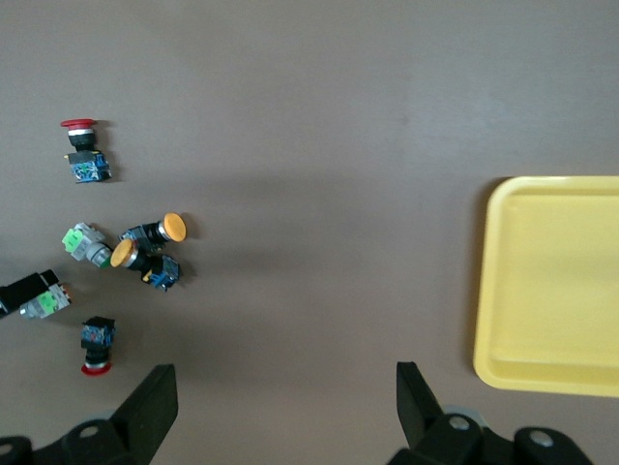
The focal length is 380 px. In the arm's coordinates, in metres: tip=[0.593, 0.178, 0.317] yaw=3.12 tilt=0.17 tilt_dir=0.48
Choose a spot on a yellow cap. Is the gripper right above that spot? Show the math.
Yellow cap: pixel (175, 227)
Going straight down, the gripper lands at: (338, 231)
Gap right in the image ≈ -0.206 m
Gap up in the image ≈ 0.009 m
Image right, in the arm's axes = (cos(yaw), sin(yaw)) = (cos(3.12), sin(3.12)) = (-1.000, 0.022)
Image up, in the arm's axes = (-sin(yaw), cos(yaw)) = (-0.022, -1.000)
Move = gap right · image right + gap up · image up = -0.206 · (-1.000, 0.022) + 0.009 · (-0.022, -1.000) = (0.206, -0.014) m
Target = tip + move = (0.593, 0.178) + (0.206, -0.014) = (0.799, 0.164) m
Length of the move = √(0.206² + (-0.014)²) = 0.206 m
Lined up (within 0.02 m)? 0.206 ≥ 0.02, so no
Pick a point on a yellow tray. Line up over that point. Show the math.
Yellow tray: pixel (546, 336)
Going straight down, the gripper lands at: (338, 231)
Gap right in the image ≈ 0.264 m
Gap up in the image ≈ -0.134 m
Image right, in the arm's axes = (cos(yaw), sin(yaw)) = (cos(3.12), sin(3.12)) = (-1.000, 0.022)
Image up, in the arm's axes = (-sin(yaw), cos(yaw)) = (-0.022, -1.000)
Move = gap right · image right + gap up · image up = 0.264 · (-1.000, 0.022) + (-0.134) · (-0.022, -1.000) = (-0.261, 0.140) m
Target = tip + move = (0.593, 0.178) + (-0.261, 0.140) = (0.332, 0.318) m
Length of the move = √((-0.261)² + 0.140²) = 0.296 m
Lined up before moving (within 0.02 m)? 0.296 ≥ 0.02, so no
